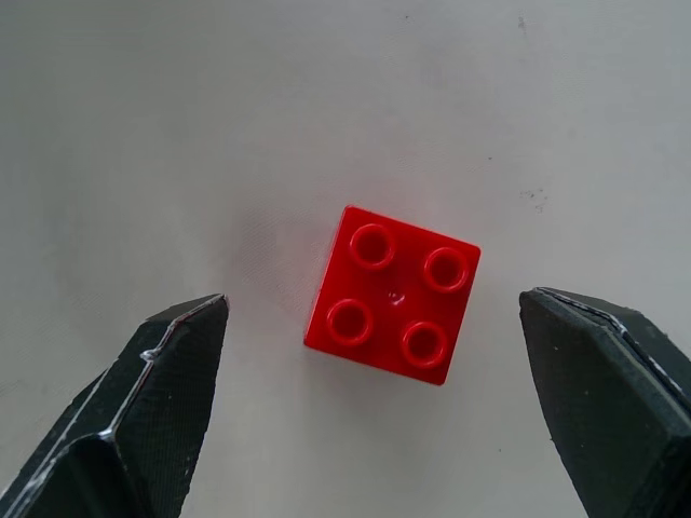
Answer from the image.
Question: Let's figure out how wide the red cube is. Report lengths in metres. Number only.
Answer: 0.034

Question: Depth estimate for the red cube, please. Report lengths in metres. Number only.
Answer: 0.099

